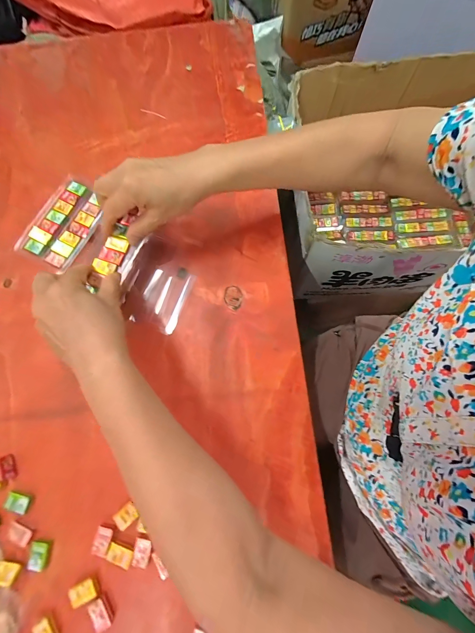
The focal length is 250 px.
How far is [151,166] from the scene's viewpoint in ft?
0.807

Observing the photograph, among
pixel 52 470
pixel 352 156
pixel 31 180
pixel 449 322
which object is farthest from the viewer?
pixel 31 180

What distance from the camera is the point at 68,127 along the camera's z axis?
393 mm

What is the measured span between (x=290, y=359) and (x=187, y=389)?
13.0cm

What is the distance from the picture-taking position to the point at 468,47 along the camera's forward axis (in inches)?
23.24

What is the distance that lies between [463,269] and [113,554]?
0.428 meters

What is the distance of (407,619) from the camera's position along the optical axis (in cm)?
14.7

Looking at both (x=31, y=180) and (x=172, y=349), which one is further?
(x=31, y=180)

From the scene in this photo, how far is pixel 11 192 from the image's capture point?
1.244ft

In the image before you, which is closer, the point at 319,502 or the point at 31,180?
the point at 319,502

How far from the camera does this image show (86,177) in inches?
14.71

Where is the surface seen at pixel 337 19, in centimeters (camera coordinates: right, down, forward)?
(29.1, -86.2, 72.9)

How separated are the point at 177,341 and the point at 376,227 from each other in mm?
592

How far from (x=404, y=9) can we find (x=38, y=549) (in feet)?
3.650

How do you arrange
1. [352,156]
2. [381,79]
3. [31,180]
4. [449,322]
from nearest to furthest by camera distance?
[449,322] → [352,156] → [31,180] → [381,79]

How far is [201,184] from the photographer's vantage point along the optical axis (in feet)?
0.830

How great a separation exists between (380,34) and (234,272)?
0.740 metres

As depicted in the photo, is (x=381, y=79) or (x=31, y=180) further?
(x=381, y=79)

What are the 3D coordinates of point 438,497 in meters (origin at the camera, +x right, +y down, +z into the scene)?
(0.141, 0.127, 0.176)

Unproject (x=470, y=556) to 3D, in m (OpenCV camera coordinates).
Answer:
(0.141, 0.145, 0.152)

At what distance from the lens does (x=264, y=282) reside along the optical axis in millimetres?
333

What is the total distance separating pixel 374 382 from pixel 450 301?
0.467 feet

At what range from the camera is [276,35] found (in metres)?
0.751
